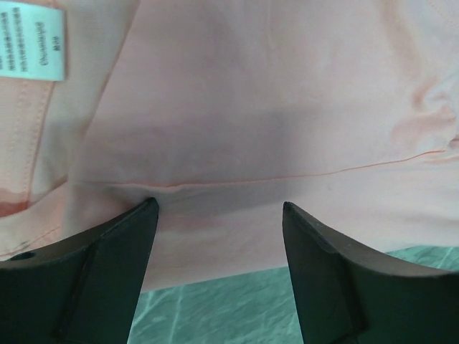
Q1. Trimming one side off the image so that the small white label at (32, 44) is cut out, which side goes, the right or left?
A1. left

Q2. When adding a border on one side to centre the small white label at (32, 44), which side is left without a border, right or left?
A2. right

